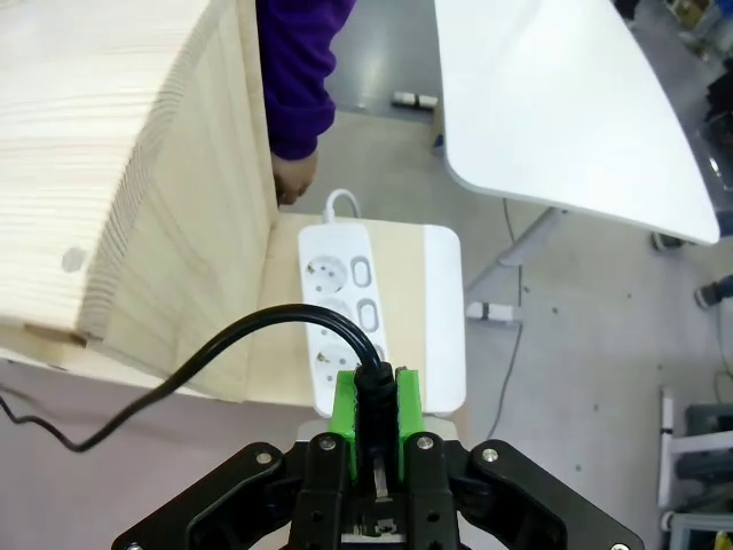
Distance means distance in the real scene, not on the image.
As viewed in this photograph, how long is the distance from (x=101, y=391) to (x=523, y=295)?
1.425 metres

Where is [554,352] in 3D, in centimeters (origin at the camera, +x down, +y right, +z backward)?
(25.3, 69.9, -142.7)

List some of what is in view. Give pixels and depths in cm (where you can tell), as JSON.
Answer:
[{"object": "white strip", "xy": [344, 300]}, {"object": "cable", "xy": [218, 348]}, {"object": "shelf", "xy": [139, 172], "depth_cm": 12.1}]

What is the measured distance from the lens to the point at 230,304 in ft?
0.947

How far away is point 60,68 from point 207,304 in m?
0.152

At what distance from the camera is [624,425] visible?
1.346 metres

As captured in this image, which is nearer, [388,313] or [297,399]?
[297,399]

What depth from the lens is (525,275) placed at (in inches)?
60.22

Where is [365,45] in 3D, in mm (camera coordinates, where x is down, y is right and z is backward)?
(-1299, -6, -2006)

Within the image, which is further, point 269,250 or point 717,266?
point 717,266

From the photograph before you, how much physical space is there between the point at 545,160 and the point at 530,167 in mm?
37

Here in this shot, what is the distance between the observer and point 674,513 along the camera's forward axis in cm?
114.8

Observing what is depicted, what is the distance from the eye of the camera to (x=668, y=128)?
701mm

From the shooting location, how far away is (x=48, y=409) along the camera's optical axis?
37.0 centimetres

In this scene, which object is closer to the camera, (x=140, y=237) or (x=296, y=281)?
(x=140, y=237)

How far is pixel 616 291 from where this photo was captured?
5.126 ft

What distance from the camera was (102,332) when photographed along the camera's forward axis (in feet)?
0.358

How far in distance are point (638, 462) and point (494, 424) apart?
0.689 m
